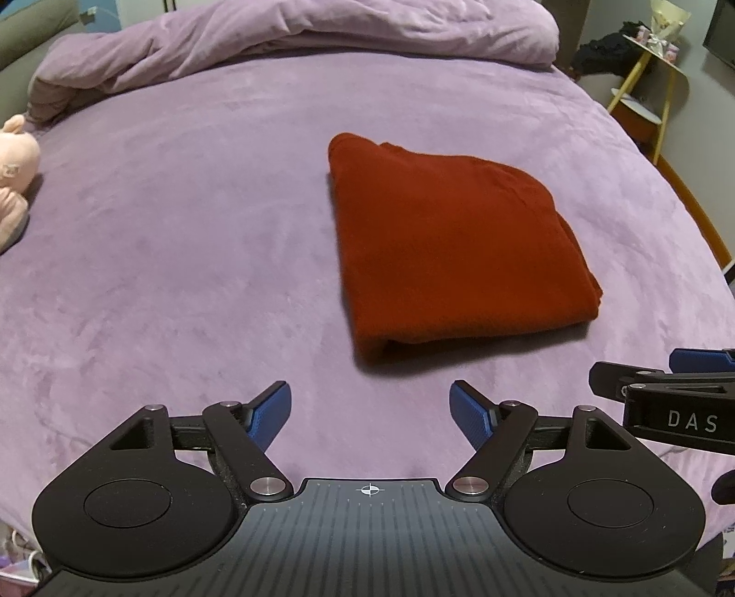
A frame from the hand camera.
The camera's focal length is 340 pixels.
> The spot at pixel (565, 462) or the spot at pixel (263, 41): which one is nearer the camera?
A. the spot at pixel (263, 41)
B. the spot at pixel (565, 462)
B
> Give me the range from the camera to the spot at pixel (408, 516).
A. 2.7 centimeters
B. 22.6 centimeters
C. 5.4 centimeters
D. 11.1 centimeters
C
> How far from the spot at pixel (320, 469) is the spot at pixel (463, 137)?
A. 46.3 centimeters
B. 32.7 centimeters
A
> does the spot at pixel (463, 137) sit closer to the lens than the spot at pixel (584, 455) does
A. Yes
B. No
B
